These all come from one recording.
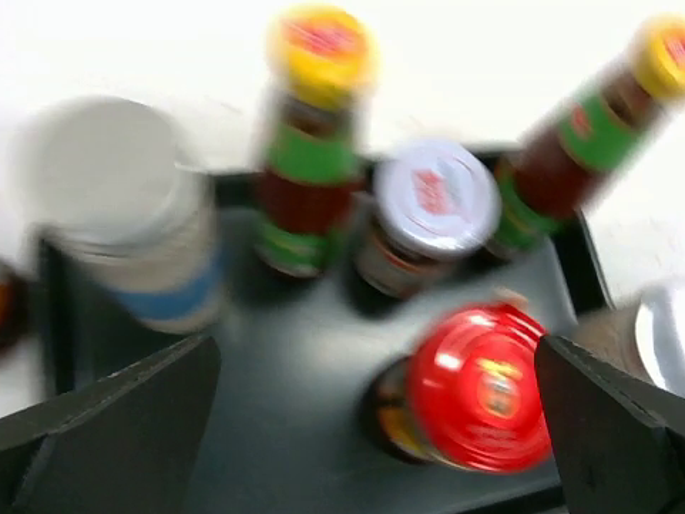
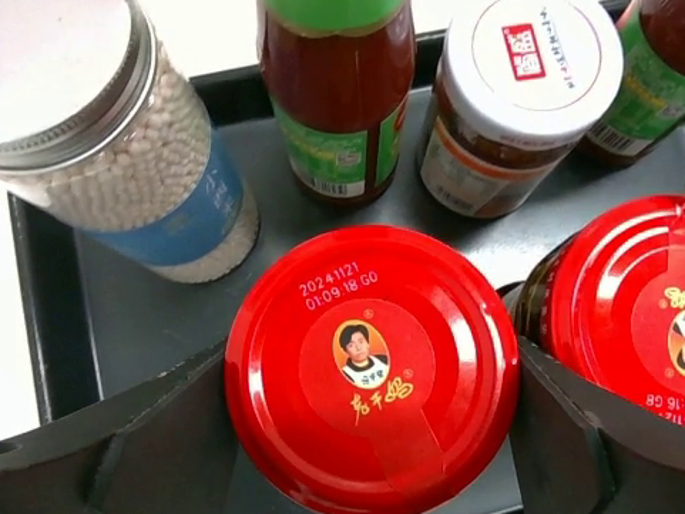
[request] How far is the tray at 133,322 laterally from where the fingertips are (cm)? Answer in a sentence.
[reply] The TCP must translate sideways to align with the tray at 133,322, by 11.4 cm to the left.
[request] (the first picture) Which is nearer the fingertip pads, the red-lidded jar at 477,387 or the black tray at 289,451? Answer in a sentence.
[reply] Looking at the red-lidded jar at 477,387 and the black tray at 289,451, the one closer to the robot's fingers is the red-lidded jar.
